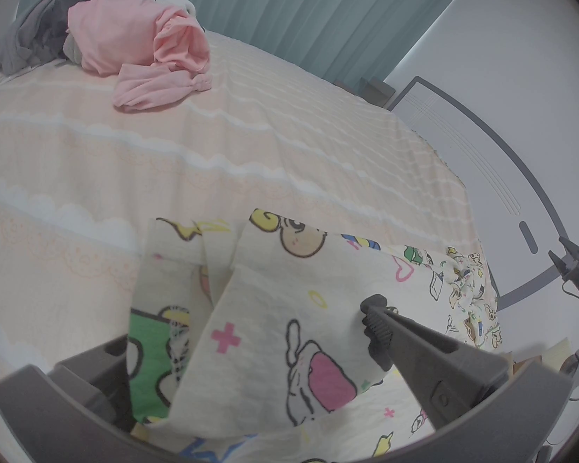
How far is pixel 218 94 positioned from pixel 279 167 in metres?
0.147

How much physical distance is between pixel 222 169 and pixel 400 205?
287 millimetres

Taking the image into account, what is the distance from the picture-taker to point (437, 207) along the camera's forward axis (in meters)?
0.429

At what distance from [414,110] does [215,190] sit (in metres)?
1.493

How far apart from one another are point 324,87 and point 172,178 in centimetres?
87.0

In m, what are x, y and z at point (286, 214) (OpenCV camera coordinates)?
(-0.003, -0.013, 0.135)

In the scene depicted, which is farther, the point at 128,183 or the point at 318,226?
the point at 318,226

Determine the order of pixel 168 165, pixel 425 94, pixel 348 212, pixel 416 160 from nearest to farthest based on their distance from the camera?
pixel 168 165 → pixel 348 212 → pixel 416 160 → pixel 425 94

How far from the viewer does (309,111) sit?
12.35 inches

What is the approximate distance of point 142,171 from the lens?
3.61 inches

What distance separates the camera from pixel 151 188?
9.1 centimetres

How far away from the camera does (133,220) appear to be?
0.077 meters

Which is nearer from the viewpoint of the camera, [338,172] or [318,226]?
[318,226]

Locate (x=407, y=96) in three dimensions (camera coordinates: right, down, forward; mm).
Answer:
(890, -980, 996)

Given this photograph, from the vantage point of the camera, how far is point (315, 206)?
6.19 inches

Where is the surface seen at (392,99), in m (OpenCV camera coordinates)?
(0.829, -1.029, 1.105)

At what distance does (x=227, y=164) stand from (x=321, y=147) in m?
0.156

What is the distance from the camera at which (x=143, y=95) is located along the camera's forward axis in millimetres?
106

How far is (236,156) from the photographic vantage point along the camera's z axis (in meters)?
0.141

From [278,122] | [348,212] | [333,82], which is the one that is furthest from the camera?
[333,82]

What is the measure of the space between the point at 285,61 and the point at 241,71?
744 millimetres

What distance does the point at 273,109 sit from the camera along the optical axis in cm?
23.4

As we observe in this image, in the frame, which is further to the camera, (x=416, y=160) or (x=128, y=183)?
(x=416, y=160)
